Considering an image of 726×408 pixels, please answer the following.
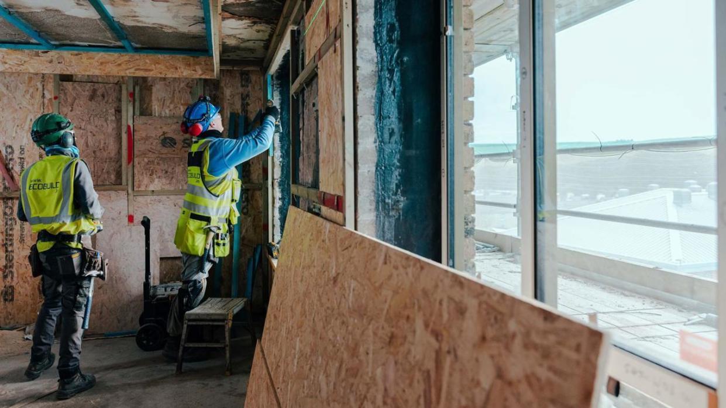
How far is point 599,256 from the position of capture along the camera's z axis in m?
3.26

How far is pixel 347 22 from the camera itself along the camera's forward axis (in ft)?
6.46

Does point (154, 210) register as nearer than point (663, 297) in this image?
No

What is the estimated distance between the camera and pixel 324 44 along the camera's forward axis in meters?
2.39

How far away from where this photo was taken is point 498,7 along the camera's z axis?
10.5 feet

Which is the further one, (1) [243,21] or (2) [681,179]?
(1) [243,21]

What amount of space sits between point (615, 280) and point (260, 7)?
10.8 ft

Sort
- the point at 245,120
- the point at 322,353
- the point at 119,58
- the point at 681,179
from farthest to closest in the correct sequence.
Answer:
the point at 245,120 → the point at 119,58 → the point at 322,353 → the point at 681,179

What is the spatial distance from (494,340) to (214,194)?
3.43 meters

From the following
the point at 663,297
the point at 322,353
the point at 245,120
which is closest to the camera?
the point at 322,353

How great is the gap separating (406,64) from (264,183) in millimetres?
3722

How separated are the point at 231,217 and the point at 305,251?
1.99 meters

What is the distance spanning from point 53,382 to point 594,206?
14.1ft

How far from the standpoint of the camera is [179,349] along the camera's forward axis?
3992 millimetres

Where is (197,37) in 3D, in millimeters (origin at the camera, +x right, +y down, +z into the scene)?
(-1527, -1540, 4219)

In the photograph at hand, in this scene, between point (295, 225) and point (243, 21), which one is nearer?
point (295, 225)

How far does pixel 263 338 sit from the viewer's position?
2.92 metres

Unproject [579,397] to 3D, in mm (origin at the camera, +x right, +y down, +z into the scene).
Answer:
(293, 262, 620)

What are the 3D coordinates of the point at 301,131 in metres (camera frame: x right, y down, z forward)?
(-0.48, -0.57, 3.59)

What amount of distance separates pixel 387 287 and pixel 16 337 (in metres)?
5.01

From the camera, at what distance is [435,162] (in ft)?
6.84

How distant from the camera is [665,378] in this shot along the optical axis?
1001 mm

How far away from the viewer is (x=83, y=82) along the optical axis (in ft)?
16.5
